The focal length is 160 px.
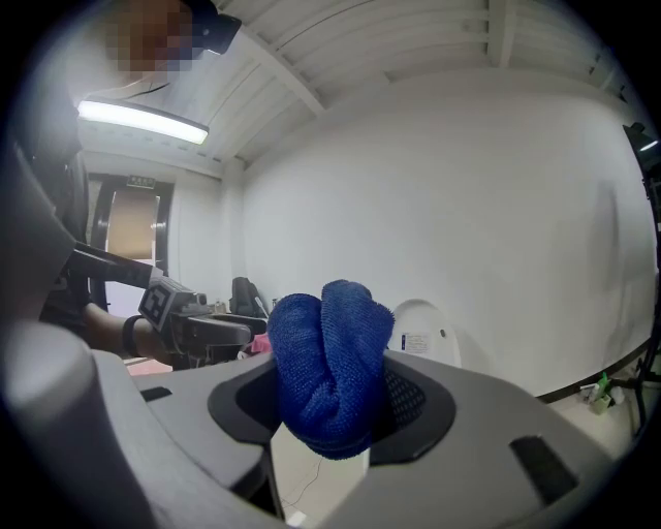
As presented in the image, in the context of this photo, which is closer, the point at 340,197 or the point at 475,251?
the point at 475,251

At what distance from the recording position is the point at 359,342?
0.08m

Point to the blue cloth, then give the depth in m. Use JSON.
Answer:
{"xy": [331, 363], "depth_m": 0.073}

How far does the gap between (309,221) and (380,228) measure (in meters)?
0.62

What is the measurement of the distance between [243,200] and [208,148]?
3.361ft

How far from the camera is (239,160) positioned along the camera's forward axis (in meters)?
1.91

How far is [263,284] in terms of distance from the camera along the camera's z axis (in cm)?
164.1

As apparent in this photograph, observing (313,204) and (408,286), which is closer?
(408,286)

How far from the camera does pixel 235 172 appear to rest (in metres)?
1.86

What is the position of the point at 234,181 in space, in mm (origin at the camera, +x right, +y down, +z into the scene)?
(-1361, -1164, 1843)

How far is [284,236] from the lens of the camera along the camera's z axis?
1.48m

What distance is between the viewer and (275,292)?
60.76 inches

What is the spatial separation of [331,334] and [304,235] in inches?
52.34

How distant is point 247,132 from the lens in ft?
4.86

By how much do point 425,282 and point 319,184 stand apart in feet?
3.74

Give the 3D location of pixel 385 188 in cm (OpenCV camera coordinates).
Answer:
(38.0, -53.0, 100.3)

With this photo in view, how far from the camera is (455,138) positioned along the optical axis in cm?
73.2

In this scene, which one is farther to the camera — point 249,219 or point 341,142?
point 249,219
